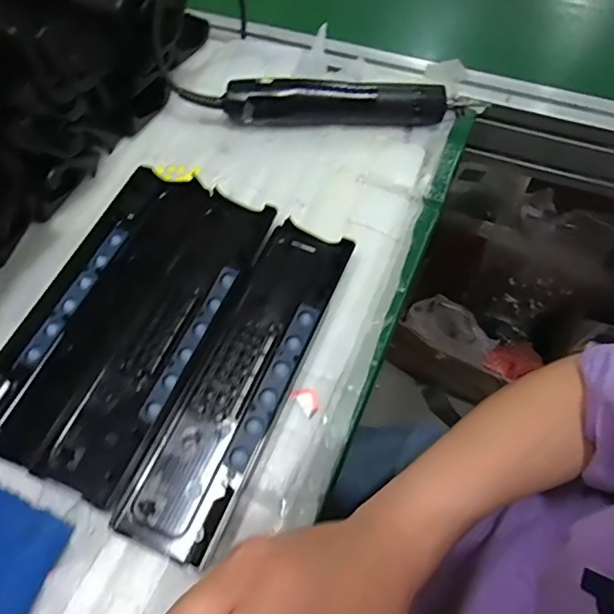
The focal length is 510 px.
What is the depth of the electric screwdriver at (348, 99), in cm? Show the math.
Edge pixels: (222, 102), (446, 102)
Physical span across the line of sight ≈ 20.5 cm
Apparent span = 446 - 222 = 224 px
Depth = focal length × physical span / apparent span = 510 × 20.5 / 224 = 46.7 cm
